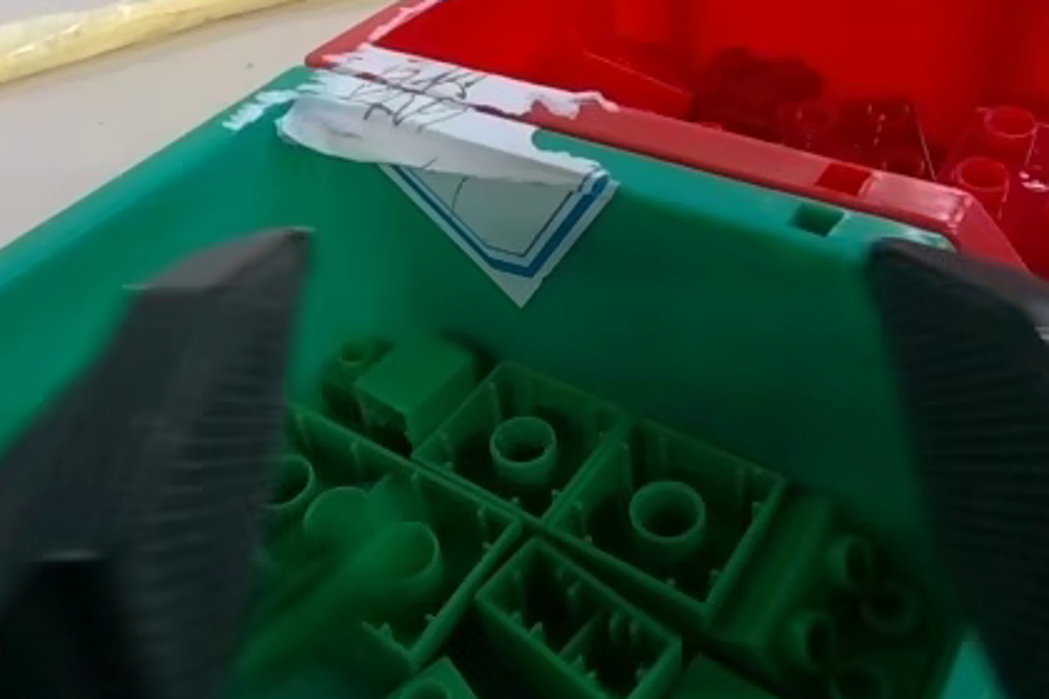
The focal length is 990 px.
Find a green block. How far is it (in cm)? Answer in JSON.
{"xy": [603, 662], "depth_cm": 16.8}
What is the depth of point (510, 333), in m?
0.21
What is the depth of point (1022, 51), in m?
0.24
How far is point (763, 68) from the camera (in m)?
0.28
